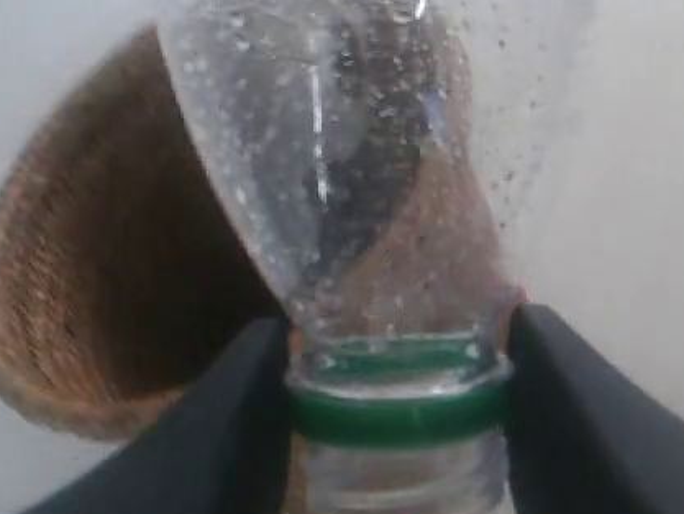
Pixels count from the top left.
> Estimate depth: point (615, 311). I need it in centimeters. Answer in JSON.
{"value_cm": 49.4}
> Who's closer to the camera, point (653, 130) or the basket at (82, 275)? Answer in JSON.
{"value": "basket at (82, 275)"}
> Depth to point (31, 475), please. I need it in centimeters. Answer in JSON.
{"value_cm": 54.9}
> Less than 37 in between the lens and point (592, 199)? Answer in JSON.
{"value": true}
